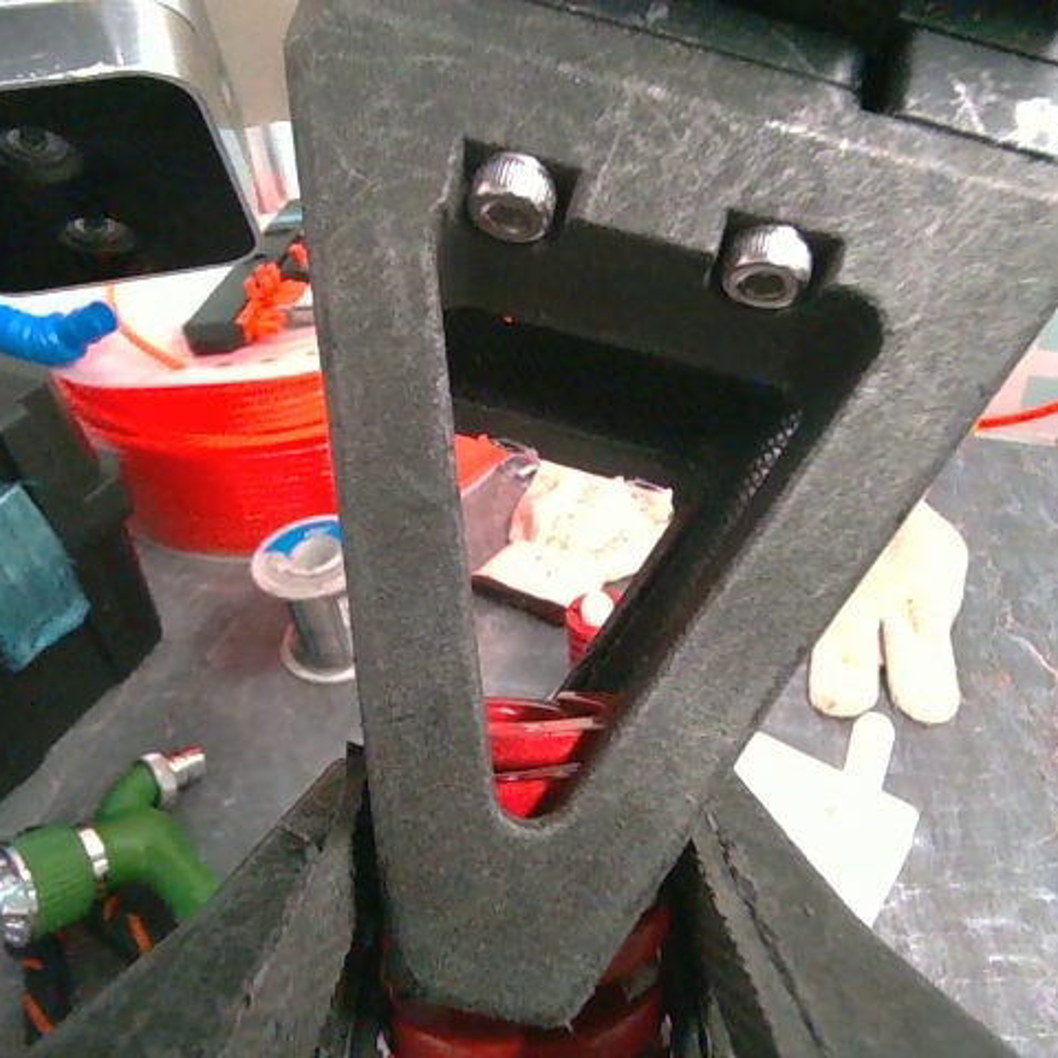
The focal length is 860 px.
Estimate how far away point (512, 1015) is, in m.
0.07
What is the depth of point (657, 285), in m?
0.07
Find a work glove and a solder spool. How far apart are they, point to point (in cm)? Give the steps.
Work glove: pixel (893, 622), depth ≈ 44.9 cm
Solder spool: pixel (296, 567), depth ≈ 44.6 cm
Difference across the image ≈ 31.3 cm
Depth difference = 44.9 - 44.6 = 0.3 cm
Distance = sqrt(difference across the image^2 + depth difference^2) = sqrt(31.3^2 + 0.3^2) = 31.3 cm
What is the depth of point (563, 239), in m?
0.07
